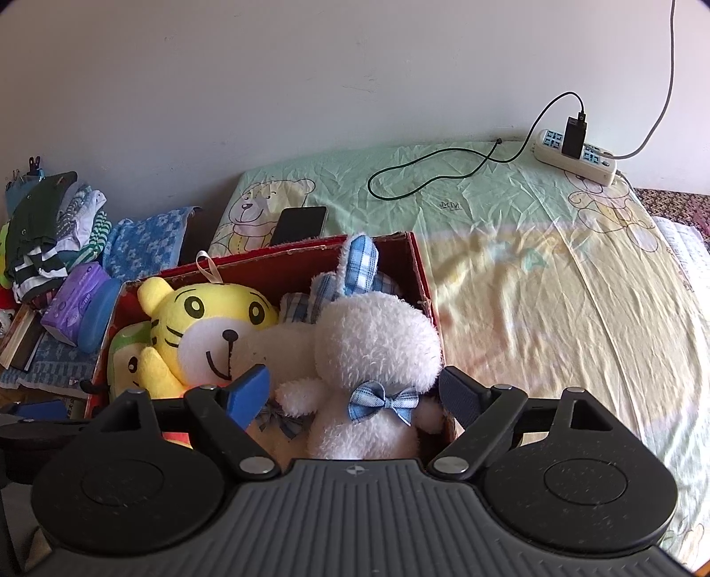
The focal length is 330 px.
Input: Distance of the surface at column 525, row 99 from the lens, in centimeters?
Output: 50.1 cm
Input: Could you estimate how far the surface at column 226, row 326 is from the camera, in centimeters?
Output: 23.2 cm
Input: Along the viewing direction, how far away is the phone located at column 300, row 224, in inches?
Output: 18.5 in
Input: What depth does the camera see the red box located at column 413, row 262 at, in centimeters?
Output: 24.1 cm
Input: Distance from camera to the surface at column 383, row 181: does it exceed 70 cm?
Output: nope
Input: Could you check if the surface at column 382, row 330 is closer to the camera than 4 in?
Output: nope
